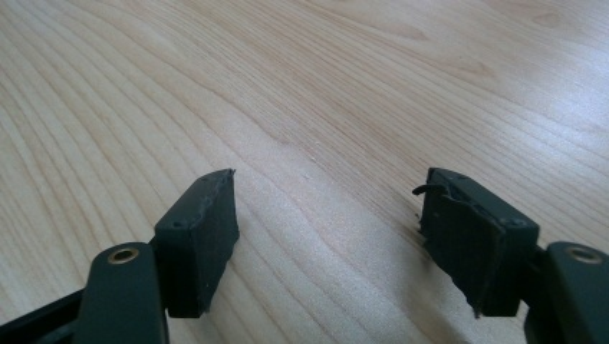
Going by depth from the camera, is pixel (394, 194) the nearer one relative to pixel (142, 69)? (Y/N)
Y
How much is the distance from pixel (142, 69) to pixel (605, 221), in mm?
~197 mm
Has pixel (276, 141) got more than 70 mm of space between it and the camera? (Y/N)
Y
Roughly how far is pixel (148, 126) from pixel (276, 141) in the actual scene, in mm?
Straight line: 55 mm.
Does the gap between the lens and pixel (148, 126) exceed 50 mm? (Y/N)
Y
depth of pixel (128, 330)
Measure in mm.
The depth is 45 mm.
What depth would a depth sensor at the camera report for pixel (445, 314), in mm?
Its depth is about 93 mm.
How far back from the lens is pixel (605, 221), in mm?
It's 108 mm away.
